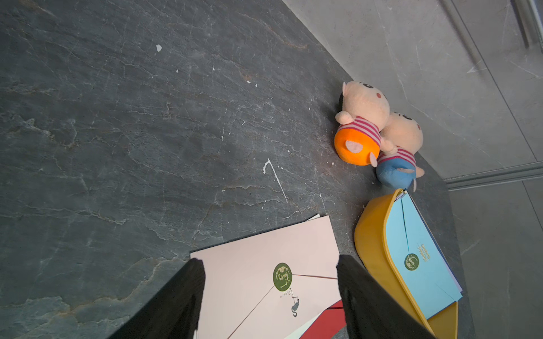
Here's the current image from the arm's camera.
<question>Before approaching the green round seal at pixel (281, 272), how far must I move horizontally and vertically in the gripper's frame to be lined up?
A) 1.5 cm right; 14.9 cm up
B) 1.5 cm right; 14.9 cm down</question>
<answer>B</answer>
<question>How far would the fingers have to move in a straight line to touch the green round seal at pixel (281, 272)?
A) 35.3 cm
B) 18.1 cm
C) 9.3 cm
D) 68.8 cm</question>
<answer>B</answer>
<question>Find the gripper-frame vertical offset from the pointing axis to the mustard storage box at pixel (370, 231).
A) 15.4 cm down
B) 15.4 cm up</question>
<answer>A</answer>
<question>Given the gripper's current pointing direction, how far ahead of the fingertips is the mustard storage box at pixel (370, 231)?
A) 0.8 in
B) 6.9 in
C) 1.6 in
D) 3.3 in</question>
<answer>B</answer>
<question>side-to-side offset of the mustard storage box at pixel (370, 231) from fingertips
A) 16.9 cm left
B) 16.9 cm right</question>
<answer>B</answer>
